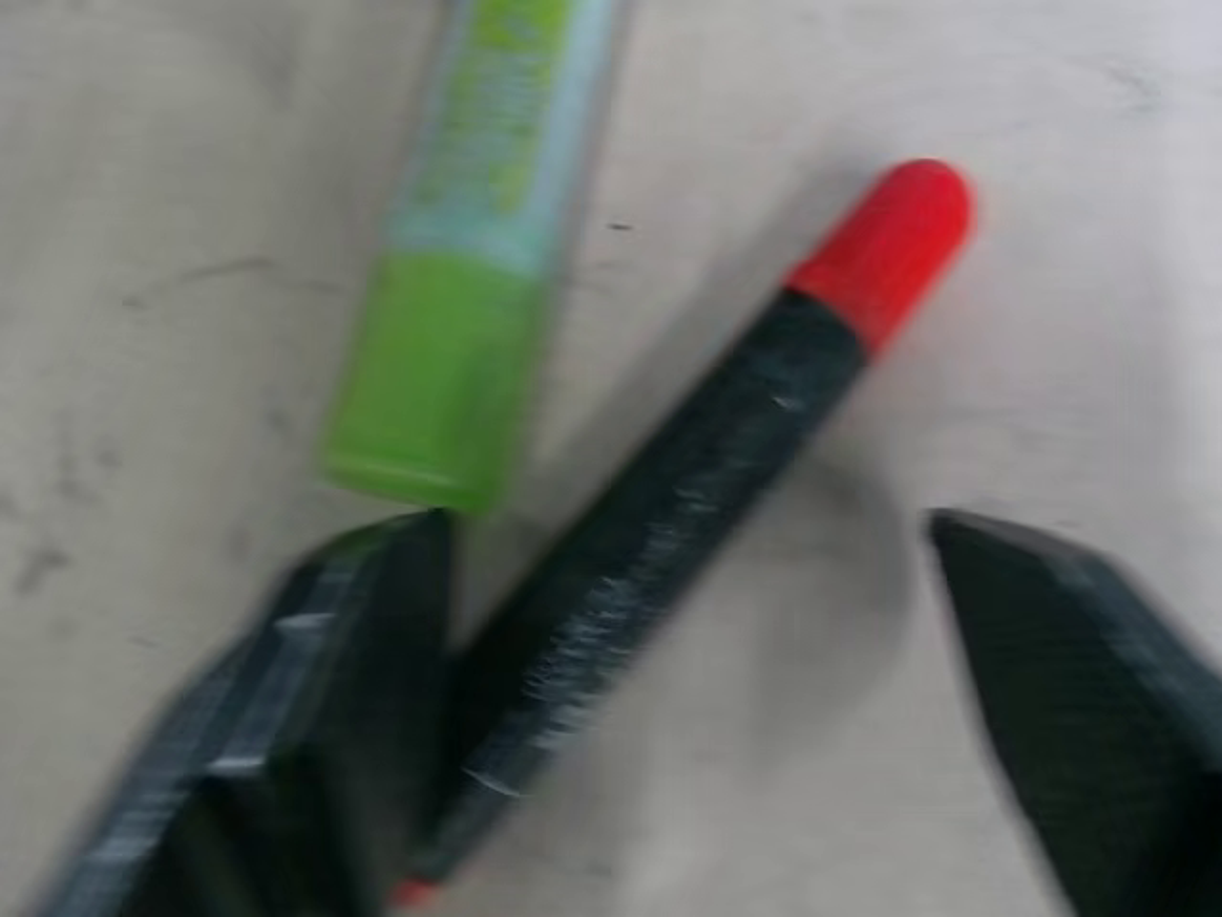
The red cap is approximately 1.5 centimetres in width.
Looking through the camera, the red cap is about 10.5 centimetres away.
